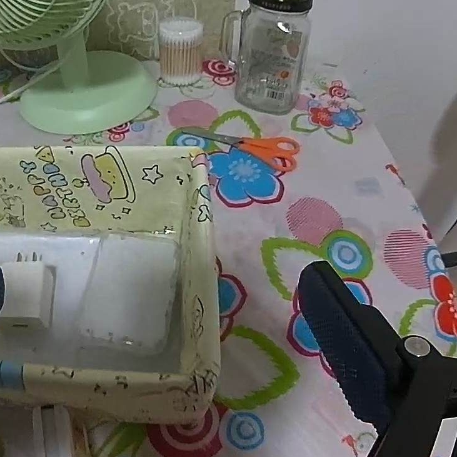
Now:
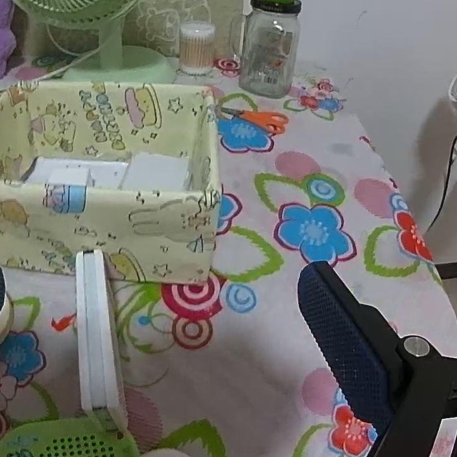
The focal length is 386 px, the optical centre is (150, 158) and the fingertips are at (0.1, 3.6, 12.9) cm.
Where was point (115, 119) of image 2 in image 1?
[73, 193]
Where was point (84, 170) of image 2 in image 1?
[40, 264]
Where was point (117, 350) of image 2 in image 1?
out of view
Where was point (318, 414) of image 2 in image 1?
out of view
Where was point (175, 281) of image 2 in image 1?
[163, 422]
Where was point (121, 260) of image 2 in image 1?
[91, 411]
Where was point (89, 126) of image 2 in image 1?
[40, 202]
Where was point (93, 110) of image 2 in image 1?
[42, 184]
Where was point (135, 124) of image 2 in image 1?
[100, 198]
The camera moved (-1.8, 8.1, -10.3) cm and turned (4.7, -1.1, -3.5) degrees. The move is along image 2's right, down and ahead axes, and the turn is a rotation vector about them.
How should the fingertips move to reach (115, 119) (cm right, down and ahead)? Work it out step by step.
Same point in image 1: (73, 193)
Lens distortion: small
Without the rotation = (73, 193) rotated by (-4.7, 1.1, 3.5) degrees = (77, 220)
Shift in y = 220 - 119 = 101 px
Pixels from centre = 220 - 158 = 62 px
Depth = (focal length × move down - pixels from centre × move ahead) / shift = (386 × 8.1 - 62 × (-10.3)) / 101 = (3126.6 - (-638.6)) / 101 = 3765.2 / 101 = 37.3 cm
Right of the camera = (x - centre x) × depth / focal length = (115 - 150) × 37.3 / 386 = -3.4 cm
Down from the camera = (y - centre y) × depth / focal length = (119 - 158) × 37.3 / 386 = -3.8 cm
From the fingertips = (right, down, depth) - fingertips = (-3.4, -3.8, 37.3) - (0.1, 3.6, 12.9) = (-3.5, -7.4, 24.4) cm
Between the fingers? no
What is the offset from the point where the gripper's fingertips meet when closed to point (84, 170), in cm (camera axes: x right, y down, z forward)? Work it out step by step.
Same point in image 1: (40, 264)
Lens distortion: small
Without the rotation = (40, 264) rotated by (-4.7, 1.1, 3.5) degrees = (38, 291)
Shift in y = 291 - 170 = 121 px
Pixels from centre = 291 - 158 = 133 px
Depth = (focal length × move down - pixels from centre × move ahead) / shift = (386 × 8.1 - 133 × (-10.3)) / 121 = (3126.6 - (-1369.9)) / 121 = 4496.5 / 121 = 37.2 cm
Right of the camera = (x - centre x) × depth / focal length = (84 - 150) × 37.2 / 386 = -6.4 cm
Down from the camera = (y - centre y) × depth / focal length = (170 - 158) × 37.2 / 386 = 1.2 cm
From the fingertips = (right, down, depth) - fingertips = (-6.4, 1.2, 37.2) - (0.1, 3.6, 12.9) = (-6.5, -2.4, 24.3) cm
Between the fingers? no
